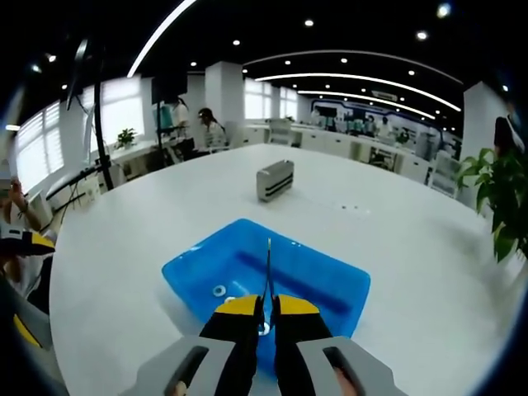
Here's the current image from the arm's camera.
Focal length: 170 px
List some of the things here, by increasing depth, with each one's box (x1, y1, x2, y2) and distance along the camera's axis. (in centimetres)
1. metal ring: [213, 285, 226, 297], 17.9 cm
2. blue plastic tray: [162, 219, 370, 375], 21.7 cm
3. silver metal box: [257, 160, 294, 202], 36.0 cm
4. black monitor: [152, 72, 187, 104], 119.0 cm
5. green potted plant: [115, 129, 136, 149], 198.6 cm
6. white office chair: [267, 120, 294, 147], 268.9 cm
7. black monitor: [353, 108, 365, 120], 424.7 cm
8. black monitor: [316, 106, 337, 118], 447.8 cm

